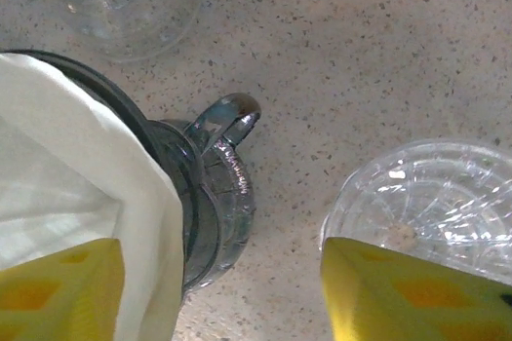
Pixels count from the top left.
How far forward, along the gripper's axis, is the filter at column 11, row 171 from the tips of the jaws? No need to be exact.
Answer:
The approach-axis offset between the TCP and the filter at column 11, row 171 is 4 cm.
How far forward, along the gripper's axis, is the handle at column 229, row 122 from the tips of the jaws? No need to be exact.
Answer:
The approach-axis offset between the TCP and the handle at column 229, row 122 is 10 cm.
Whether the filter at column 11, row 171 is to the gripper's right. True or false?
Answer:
false
